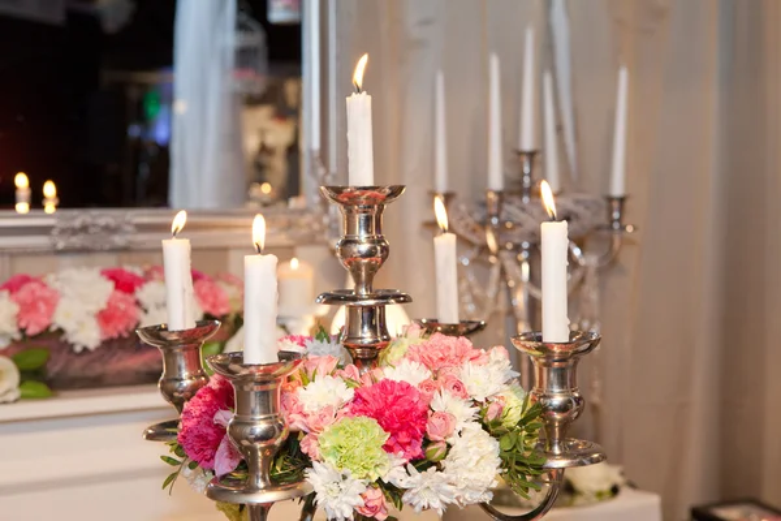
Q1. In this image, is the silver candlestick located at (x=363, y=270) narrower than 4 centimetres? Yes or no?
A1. No.

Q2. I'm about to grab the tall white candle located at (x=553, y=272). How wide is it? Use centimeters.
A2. 1.9 centimetres.

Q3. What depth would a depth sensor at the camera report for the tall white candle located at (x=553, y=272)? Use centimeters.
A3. 113.6 centimetres.

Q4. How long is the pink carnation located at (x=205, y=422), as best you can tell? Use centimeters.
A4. 7.3 centimetres.

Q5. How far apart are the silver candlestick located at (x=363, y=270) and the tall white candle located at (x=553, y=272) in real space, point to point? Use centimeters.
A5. 17.0 centimetres.

